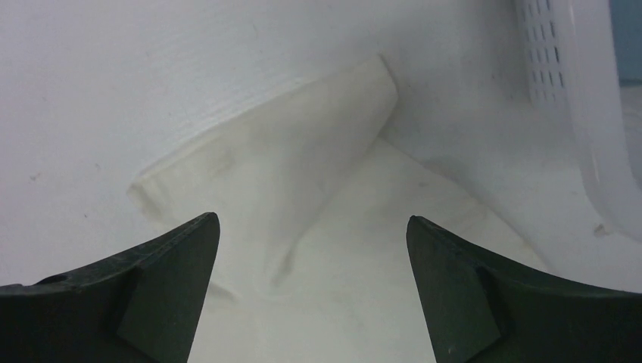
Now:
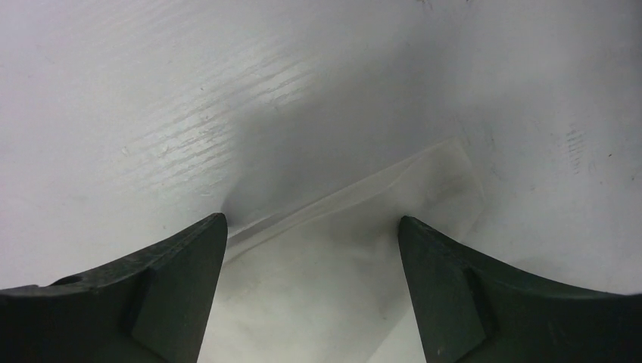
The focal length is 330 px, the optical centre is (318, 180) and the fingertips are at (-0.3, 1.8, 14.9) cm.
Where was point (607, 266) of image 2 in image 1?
[499, 169]
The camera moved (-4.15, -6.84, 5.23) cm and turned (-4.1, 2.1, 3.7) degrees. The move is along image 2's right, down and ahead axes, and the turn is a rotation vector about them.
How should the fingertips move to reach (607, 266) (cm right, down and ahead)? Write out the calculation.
Match in image 1: (499, 169)
Lens distortion: small
Without the rotation = (499, 169) rotated by (4.1, -2.1, -3.7) degrees = (483, 135)
Shift in y = 135 - 266 = -131 px
Pixels from centre = 135 - 180 = -45 px
Depth = (focal length * move down - pixels from centre * move ahead) / shift = (330 * (-6.84) - (-45) * 5.23) / (-131) = (-2257.2 - (-235.35)) / (-131) = -2021.85 / (-131) = 15.4 cm
Right of the camera: about 13.7 cm
Down from the camera: about 4.1 cm
From the fingertips = (right, down, depth) - fingertips = (13.7, 4.1, 15.4) - (-0.3, 1.8, 14.9) = (14.0, 2.3, 0.5) cm
Between the fingers? no
